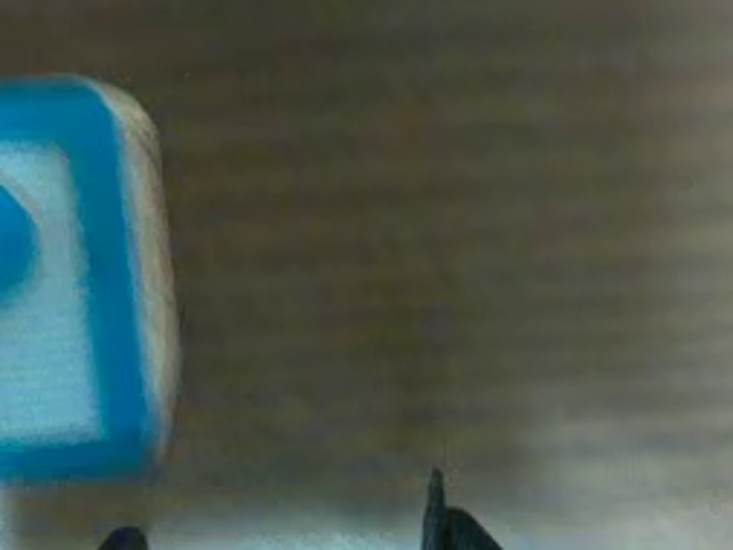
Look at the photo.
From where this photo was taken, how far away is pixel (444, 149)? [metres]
About 0.103 m.
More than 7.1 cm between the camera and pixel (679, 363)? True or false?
True.
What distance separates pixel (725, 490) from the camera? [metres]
About 0.114 m.
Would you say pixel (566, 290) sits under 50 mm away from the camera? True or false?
False.
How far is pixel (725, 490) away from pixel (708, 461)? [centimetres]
About 0.4 cm.
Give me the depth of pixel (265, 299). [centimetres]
About 10.3 cm.
